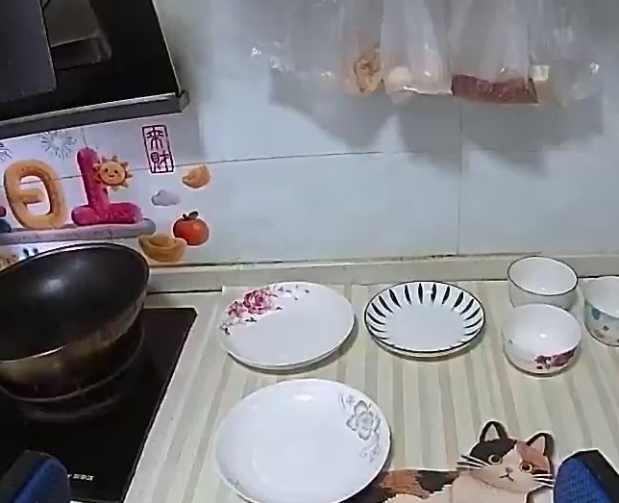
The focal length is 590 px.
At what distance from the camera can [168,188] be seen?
39.87 inches

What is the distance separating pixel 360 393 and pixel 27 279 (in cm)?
59.0

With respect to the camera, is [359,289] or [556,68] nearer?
[556,68]

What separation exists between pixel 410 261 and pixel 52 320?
0.627 metres

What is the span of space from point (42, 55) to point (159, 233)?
46.6 cm

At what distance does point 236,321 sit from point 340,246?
226mm

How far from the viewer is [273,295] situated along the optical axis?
103.9 cm

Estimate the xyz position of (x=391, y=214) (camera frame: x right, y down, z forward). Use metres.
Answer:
(0.141, -0.063, 1.006)

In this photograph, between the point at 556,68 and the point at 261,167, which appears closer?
the point at 556,68

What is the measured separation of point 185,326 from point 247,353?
0.466ft

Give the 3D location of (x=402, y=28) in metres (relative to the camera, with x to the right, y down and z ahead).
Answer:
(0.125, -0.303, 0.754)

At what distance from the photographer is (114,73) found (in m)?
0.813

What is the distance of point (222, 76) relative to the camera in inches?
35.58

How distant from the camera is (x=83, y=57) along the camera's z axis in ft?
2.624

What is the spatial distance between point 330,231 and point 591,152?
477 millimetres

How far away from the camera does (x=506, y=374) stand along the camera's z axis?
2.707ft

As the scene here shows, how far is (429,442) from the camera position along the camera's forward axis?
0.732m

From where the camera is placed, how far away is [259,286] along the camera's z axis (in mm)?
1080

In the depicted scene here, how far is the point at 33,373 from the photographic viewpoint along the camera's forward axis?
71.9 centimetres

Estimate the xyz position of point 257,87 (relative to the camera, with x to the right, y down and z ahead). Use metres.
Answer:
(-0.083, -0.261, 0.909)
